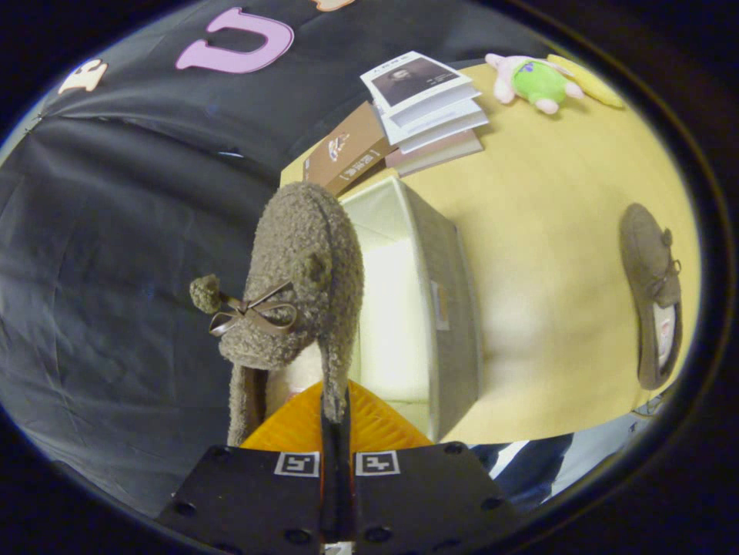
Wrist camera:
[INFO] d(the open grey storage box @ (448, 308), the spot at pixel (352, 435)) (cm): 15.4
[INFO] the spot at pixel (519, 290) z-depth (cm): 27.9
[INFO] depth at the spot at pixel (221, 412) (cm): 51.7
